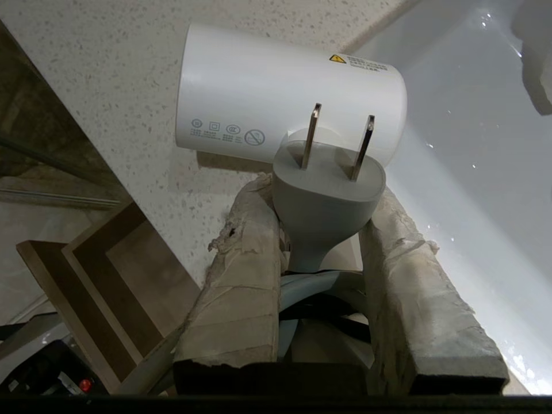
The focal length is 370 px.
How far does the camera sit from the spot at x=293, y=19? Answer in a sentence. Along the camera's viewing axis, the spot at x=293, y=19 is 32.7 cm out.
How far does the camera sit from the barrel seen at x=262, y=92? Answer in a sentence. Along the camera's viewing axis, the barrel seen at x=262, y=92 is 19.9 cm out.
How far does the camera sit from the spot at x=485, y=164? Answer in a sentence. Along the camera's viewing axis, the spot at x=485, y=164 is 39.3 cm out.
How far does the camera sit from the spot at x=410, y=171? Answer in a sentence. Along the camera's viewing axis, the spot at x=410, y=171 is 41.0 cm out.
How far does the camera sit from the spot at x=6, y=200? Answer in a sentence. Along the camera's viewing axis, the spot at x=6, y=200 is 110.0 cm out.
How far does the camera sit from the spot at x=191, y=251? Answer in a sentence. Along the camera's viewing axis, the spot at x=191, y=251 is 27.9 cm out.
